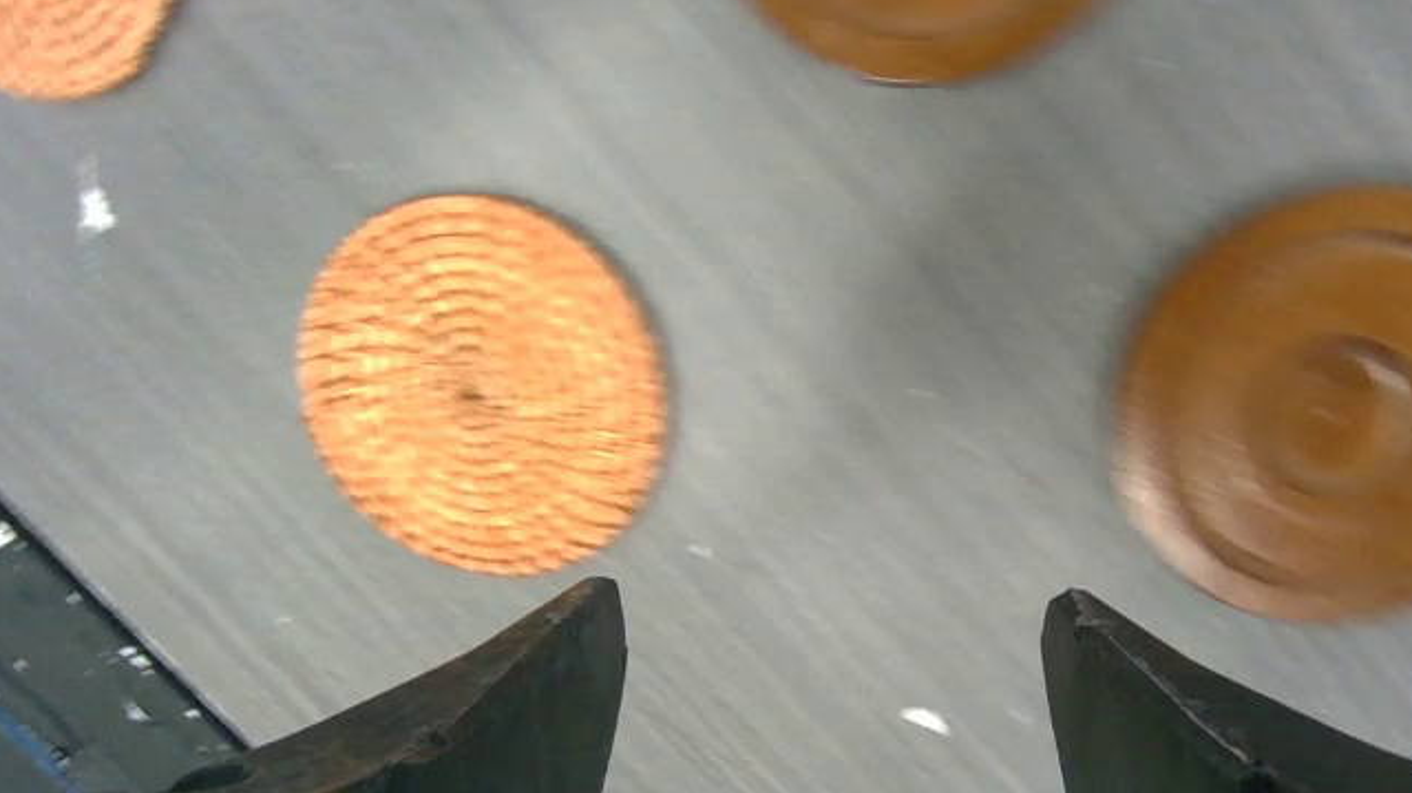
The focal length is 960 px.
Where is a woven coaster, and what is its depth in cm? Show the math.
Position in the image: (480, 372)
Edges: (482, 197), (482, 571)
Apparent span = 571 - 197 = 374 px
True span ≈ 10.6 cm
Distance = focal length · true span / apparent span = 960 · 10.6 / 374 = 27.2 cm
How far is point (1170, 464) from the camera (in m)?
0.242
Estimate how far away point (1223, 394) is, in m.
0.236
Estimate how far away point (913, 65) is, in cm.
22.3
